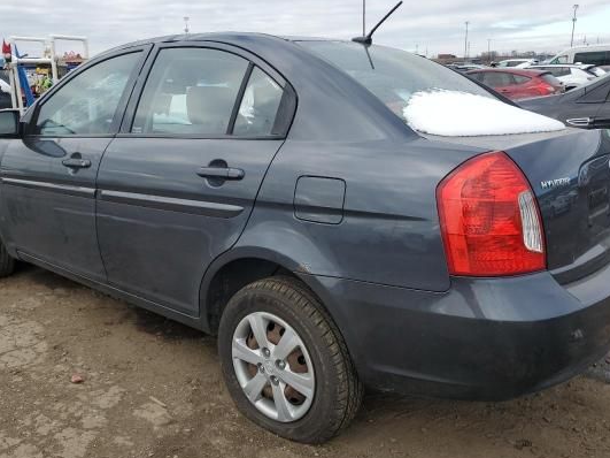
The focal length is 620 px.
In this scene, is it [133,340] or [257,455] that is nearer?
[257,455]

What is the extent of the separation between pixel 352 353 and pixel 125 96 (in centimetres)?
185

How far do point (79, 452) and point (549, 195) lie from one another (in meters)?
2.01

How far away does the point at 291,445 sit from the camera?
2.46 metres

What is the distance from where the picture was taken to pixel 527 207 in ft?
6.51

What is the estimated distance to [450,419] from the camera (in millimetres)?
2665

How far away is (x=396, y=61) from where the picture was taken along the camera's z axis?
9.88 ft

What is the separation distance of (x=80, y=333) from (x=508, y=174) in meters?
2.62

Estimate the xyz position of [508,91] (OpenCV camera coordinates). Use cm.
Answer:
(455, -307, 1395)

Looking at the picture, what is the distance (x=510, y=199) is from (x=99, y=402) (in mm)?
2005

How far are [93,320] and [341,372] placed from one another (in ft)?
6.71

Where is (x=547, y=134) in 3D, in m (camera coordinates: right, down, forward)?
(0.91, -0.36, 2.34)

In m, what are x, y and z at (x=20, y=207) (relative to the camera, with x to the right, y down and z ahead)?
(-1.76, -0.13, 3.79)

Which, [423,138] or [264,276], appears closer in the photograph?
[423,138]

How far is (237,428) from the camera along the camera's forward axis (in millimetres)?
2591

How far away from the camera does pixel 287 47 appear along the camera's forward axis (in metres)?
2.63

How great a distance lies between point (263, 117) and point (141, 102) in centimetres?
85

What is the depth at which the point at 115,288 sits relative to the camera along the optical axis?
3.24 m

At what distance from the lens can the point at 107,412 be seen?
8.92ft

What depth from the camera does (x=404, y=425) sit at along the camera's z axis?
2.62 meters

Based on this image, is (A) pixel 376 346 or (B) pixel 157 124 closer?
(A) pixel 376 346

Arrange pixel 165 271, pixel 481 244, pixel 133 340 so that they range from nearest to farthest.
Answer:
pixel 481 244 < pixel 165 271 < pixel 133 340

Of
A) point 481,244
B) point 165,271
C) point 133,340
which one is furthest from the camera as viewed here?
point 133,340
